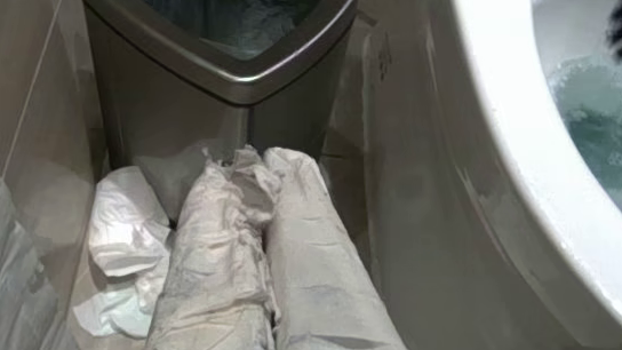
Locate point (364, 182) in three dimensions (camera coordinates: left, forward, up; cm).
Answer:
(-6.8, 99.7, -1.1)

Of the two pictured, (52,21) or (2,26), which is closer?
(2,26)

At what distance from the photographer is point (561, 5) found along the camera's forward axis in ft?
2.12

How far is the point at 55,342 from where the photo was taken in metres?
0.37

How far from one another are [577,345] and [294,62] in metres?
0.33

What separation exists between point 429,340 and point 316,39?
348mm

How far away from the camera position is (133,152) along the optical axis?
82.2cm

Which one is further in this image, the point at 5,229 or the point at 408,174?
the point at 408,174

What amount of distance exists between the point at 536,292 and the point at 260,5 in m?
0.44

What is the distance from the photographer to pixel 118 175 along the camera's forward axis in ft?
2.82

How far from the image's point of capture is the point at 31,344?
1.097 ft

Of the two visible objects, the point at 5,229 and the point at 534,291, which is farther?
the point at 534,291

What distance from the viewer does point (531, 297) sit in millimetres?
448

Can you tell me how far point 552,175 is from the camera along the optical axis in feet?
1.43

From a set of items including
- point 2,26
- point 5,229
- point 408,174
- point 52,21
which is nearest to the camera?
point 5,229

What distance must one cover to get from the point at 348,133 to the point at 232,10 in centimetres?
30.8

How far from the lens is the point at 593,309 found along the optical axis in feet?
1.32

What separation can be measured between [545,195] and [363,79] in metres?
0.64

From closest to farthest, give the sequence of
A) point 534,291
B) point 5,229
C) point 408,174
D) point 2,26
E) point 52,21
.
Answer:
1. point 5,229
2. point 534,291
3. point 2,26
4. point 52,21
5. point 408,174

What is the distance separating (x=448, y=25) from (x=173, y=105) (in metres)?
0.29

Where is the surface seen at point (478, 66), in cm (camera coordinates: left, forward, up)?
(-10.0, 47.8, 6.5)

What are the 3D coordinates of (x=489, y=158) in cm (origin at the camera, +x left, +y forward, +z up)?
(-10.2, 45.3, 0.9)

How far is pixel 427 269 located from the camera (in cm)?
78.5
